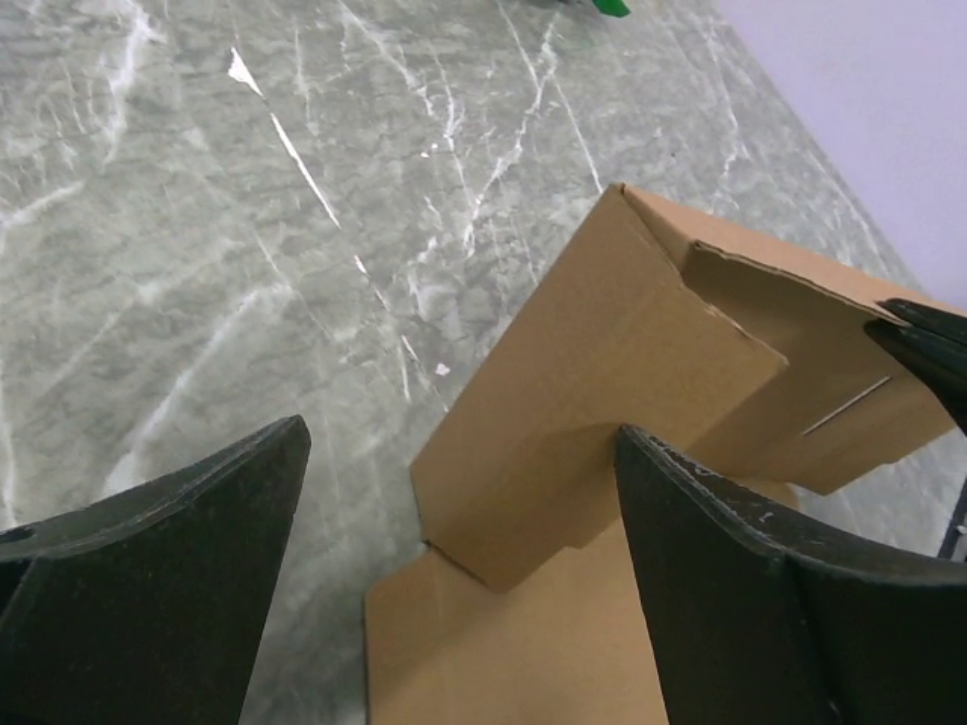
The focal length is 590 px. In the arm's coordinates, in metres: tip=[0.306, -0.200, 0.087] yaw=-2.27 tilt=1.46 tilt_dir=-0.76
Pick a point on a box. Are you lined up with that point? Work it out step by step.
Box: pixel (680, 323)
Going straight down, the gripper lands at: (358, 517)
Gap right in the picture ≈ 0.030 m
Gap up in the picture ≈ 0.014 m
Picture right, in the arm's axes = (cos(yaw), sin(yaw)) = (cos(-2.27), sin(-2.27)) = (-0.644, -0.765)
Picture up, in the arm's axes = (-sin(yaw), cos(yaw)) = (0.765, -0.644)
Move = gap right × picture right + gap up × picture up = 0.030 × (-0.644, -0.765) + 0.014 × (0.765, -0.644) = (-0.009, -0.032) m
Target = tip + move = (0.306, -0.200) + (-0.009, -0.032) = (0.297, -0.232) m
Length of the move = √((-0.009)² + (-0.032)²) = 0.033 m
Lined up (within 0.02 m)? 0.033 ≥ 0.02, so no
